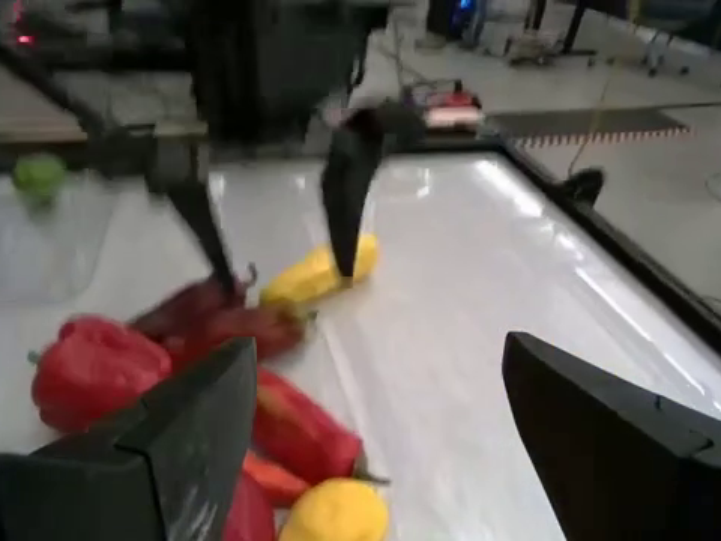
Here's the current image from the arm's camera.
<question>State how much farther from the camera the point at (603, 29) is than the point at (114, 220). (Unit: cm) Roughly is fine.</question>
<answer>Relative to the camera, the point at (603, 29) is deeper than the point at (114, 220) by 447 centimeters.</answer>
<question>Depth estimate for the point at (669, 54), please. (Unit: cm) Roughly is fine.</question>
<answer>The point at (669, 54) lies at roughly 520 centimeters from the camera.</answer>
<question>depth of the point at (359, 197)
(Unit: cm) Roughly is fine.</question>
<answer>In camera coordinates, the point at (359, 197) has a depth of 29 centimeters.</answer>
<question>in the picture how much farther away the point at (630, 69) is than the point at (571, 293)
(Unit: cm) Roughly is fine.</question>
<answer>The offset in depth of the point at (630, 69) relative to the point at (571, 293) is 450 centimeters.</answer>
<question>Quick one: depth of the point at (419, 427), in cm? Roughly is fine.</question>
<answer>The distance from the camera to the point at (419, 427) is 35 centimeters.</answer>
